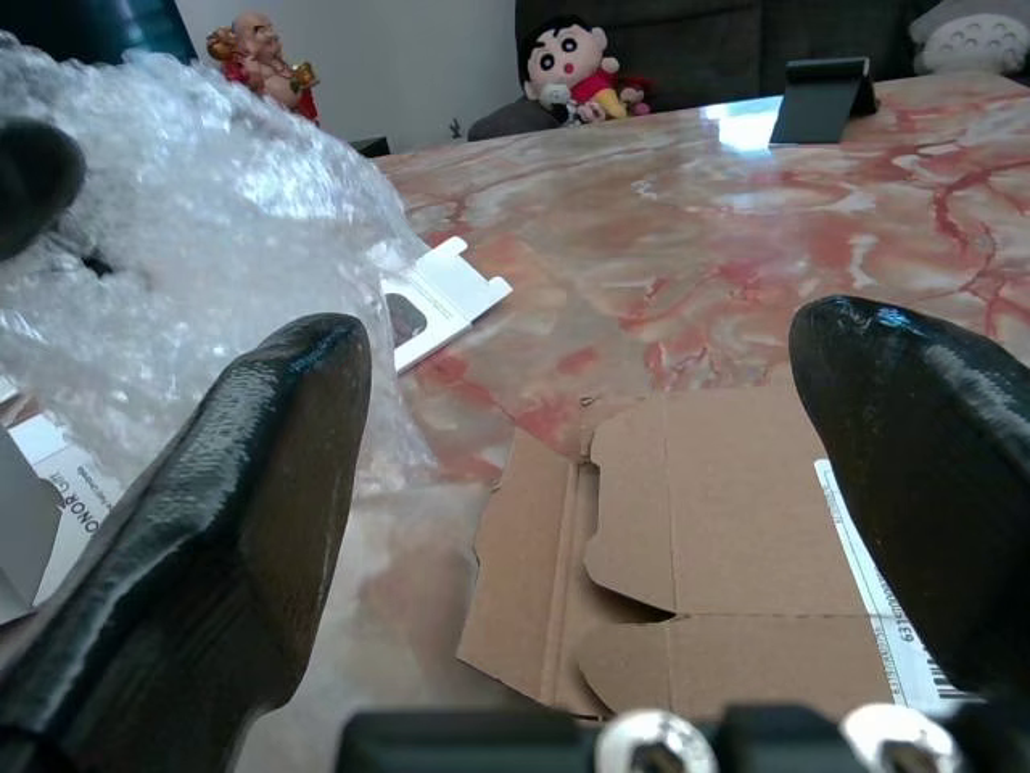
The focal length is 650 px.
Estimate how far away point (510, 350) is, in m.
0.371
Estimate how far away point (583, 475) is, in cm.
25.3
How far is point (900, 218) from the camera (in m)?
0.425
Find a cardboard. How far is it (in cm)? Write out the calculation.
Position in the image: (713, 543)
Opposite edges: (477, 551), (842, 551)
Apparent size = 842 − 477 = 365 px
Real size ≈ 11.2 cm
Depth = focal length × real size / apparent size = 650 × 11.2 / 365 = 19.9 cm
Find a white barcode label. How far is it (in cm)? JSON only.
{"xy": [921, 685], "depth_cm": 15.4}
